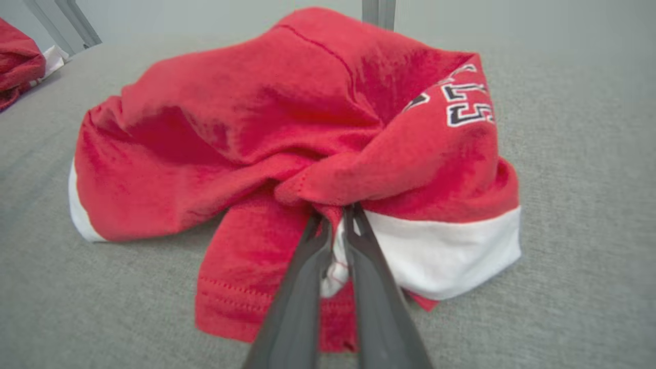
Operator: Could you estimate how far the surface at (589, 283) is from the camera (centimeters)?
Robot: 10.8 cm
Operator: Please tell me the depth of the surface at (58, 284) as seen from the camera. (in centimeters)
Robot: 13.9 cm
Operator: What's the distance to the surface at (492, 309) from the camera position (centimeters)?
Robot: 10.6 cm
Operator: So how far away from us is the surface at (546, 326) in this picture (centimeters)?
Robot: 10.0 cm
Operator: What's the as-the-crow-flies distance from the surface at (583, 327) to the surface at (546, 326) (centimeters)?
Robot: 1.5 cm
Operator: Can you tell if the surface at (128, 71) is more than 70 cm away from the camera? True or false?
Robot: False
